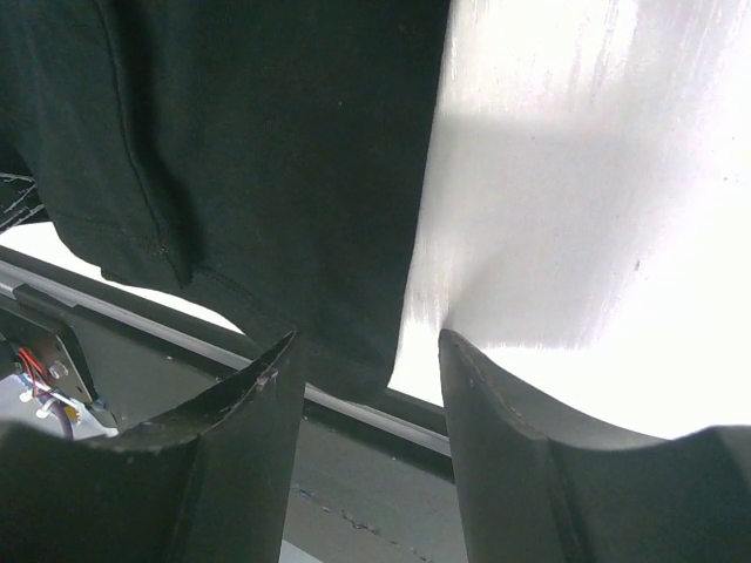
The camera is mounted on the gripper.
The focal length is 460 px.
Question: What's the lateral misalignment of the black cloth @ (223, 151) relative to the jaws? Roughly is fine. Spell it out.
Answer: Five centimetres to the left.

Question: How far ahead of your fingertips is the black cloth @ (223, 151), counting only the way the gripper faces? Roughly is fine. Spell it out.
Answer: Five centimetres.

